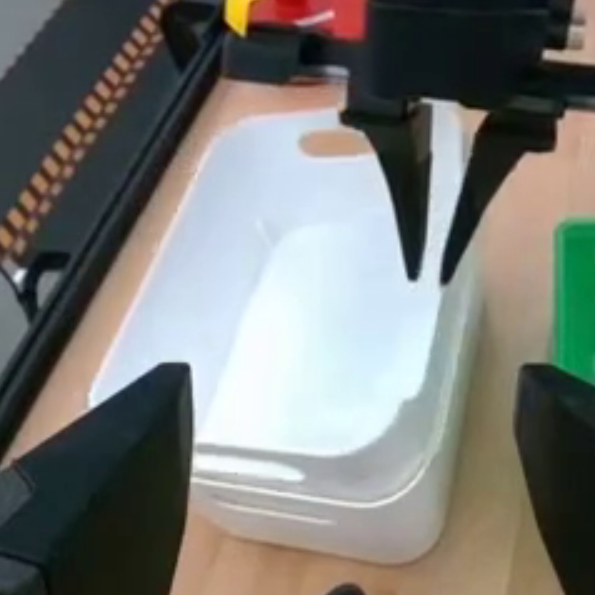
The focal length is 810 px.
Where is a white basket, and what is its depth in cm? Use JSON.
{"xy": [318, 341], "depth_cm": 48.0}
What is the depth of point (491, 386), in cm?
43.4
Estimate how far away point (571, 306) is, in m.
0.392
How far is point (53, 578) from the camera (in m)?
0.060
